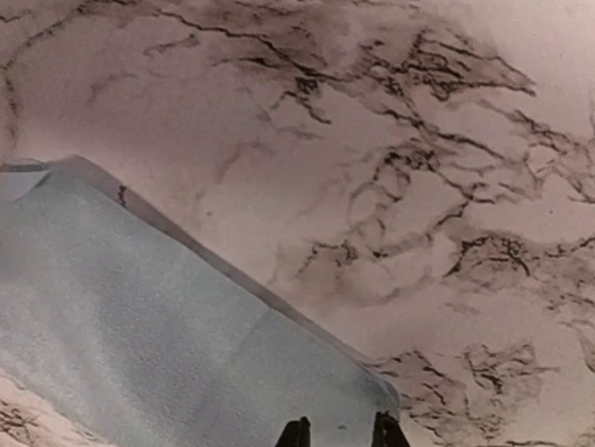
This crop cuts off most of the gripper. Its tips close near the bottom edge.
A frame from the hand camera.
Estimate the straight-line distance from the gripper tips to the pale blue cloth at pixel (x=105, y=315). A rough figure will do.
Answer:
7 cm.
